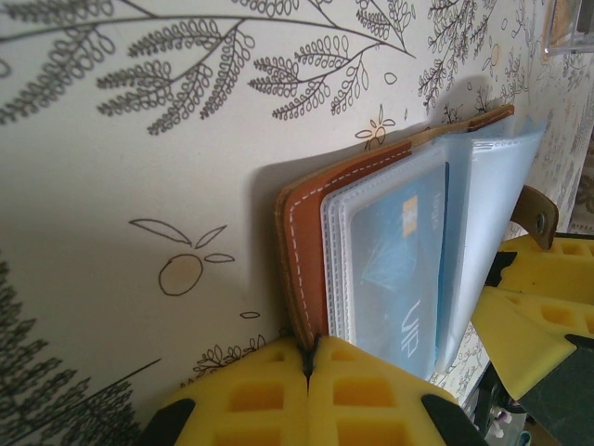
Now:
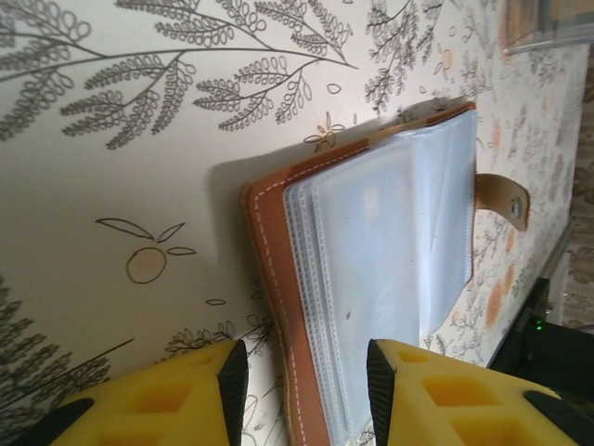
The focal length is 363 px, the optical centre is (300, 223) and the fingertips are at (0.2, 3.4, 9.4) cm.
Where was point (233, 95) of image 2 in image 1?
[291, 77]
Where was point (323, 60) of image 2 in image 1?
[384, 45]
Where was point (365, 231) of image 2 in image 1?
[400, 248]
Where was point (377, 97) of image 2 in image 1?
[428, 91]
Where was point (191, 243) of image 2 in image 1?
[231, 250]
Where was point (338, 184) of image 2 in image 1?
[377, 195]
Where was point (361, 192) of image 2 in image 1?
[400, 205]
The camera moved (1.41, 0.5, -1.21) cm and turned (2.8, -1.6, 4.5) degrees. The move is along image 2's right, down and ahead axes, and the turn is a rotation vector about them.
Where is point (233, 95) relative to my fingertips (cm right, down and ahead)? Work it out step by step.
Same point in image 1: (291, 77)
Lens distortion: small
Corrected for the turn = (291, 77) rotated by (-2.8, 1.6, -4.5) degrees = (291, 98)
Shift in x = 291 - 233 = 58 px
Pixels from centre = 291 - 300 = -9 px
Depth = (focal length * move right - pixels from centre * move ahead) / shift = (363 * 1.41 - (-9) * (-1.21)) / 58 = (511.83 - 10.89) / 58 = 500.94 / 58 = 8.6 cm
Right of the camera = (x - centre x) * depth / focal length = (233 - 300) * 8.6 / 363 = -1.6 cm
Down from the camera = (y - centre y) * depth / focal length = (95 - 223) * 8.6 / 363 = -3.0 cm
Offset = (right, down, depth) - fingertips = (-1.6, -3.0, 8.6) - (0.2, 3.4, 9.4) = (-1.8, -6.4, -0.8) cm
Between the fingers? no
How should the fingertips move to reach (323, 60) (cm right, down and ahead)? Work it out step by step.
Same point in image 1: (384, 45)
Lens distortion: small
Corrected for the turn = (384, 45) rotated by (-2.8, 1.6, -4.5) degrees = (379, 59)
Shift in x = 379 - 323 = 56 px
Pixels from centre = 379 - 300 = 79 px
Depth = (focal length * move right - pixels from centre * move ahead) / shift = (363 * 1.41 - 79 * (-1.21)) / 56 = (511.83 - (-95.59)) / 56 = 607.42 / 56 = 10.8 cm
Right of the camera = (x - centre x) * depth / focal length = (323 - 300) * 10.8 / 363 = 0.7 cm
Down from the camera = (y - centre y) * depth / focal length = (60 - 223) * 10.8 / 363 = -4.8 cm
Offset = (right, down, depth) - fingertips = (0.7, -4.8, 10.8) - (0.2, 3.4, 9.4) = (0.5, -8.2, 1.4) cm
Between the fingers? no
